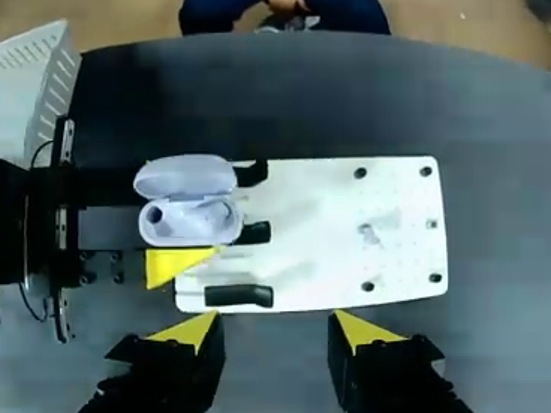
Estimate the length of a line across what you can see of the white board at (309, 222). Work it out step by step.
Actual size: about 15.6 cm
Edges: (308, 161), (312, 309)
Size in the image = sqrt((312 - 308)^2 + (309 - 161)^2) = 148 px
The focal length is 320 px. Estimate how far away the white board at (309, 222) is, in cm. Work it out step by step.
Distance from the camera = focal length * actual size / size in the image = 320 * 15.6 / 148 = 33.7 cm
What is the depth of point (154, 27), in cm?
121.7
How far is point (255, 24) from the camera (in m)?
1.24
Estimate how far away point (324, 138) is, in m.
0.35
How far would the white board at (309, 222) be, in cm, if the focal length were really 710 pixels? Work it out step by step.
Distance from the camera = focal length * actual size / size in the image = 710 * 15.6 / 148 = 74.8 cm
